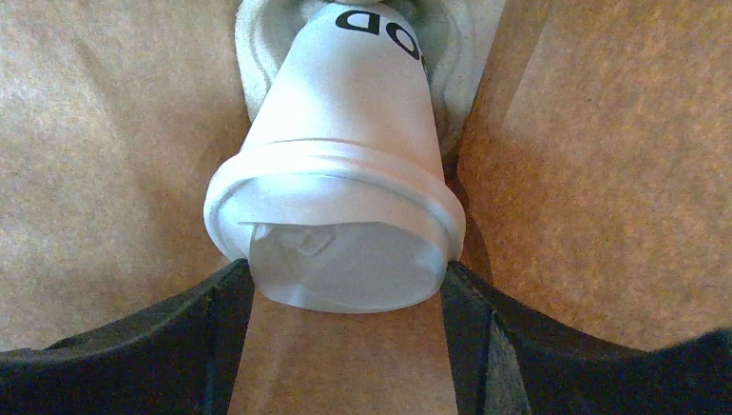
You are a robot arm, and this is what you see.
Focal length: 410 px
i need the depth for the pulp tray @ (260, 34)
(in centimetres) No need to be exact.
Approximately 22 centimetres
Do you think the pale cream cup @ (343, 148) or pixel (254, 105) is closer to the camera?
The pale cream cup @ (343, 148)
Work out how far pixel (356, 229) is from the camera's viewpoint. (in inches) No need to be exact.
Approximately 5 inches
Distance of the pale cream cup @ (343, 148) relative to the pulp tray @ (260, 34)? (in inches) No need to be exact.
Approximately 5 inches
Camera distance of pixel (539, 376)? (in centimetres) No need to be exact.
Approximately 7 centimetres
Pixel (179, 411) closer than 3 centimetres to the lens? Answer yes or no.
No
